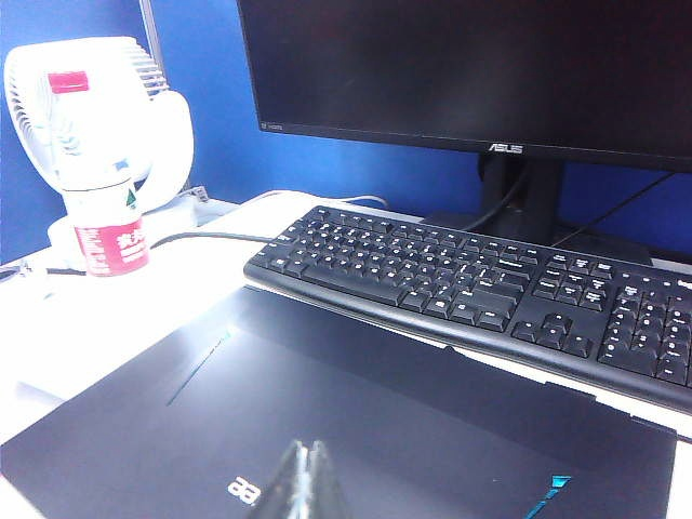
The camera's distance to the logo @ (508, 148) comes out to 17.4 in.
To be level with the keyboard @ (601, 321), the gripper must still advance 10.0 in.
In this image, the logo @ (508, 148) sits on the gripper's right.
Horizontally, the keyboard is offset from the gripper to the right.
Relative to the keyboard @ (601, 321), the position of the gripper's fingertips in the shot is lower.
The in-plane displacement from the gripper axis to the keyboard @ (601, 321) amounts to 8.1 in right and 6.7 in down.
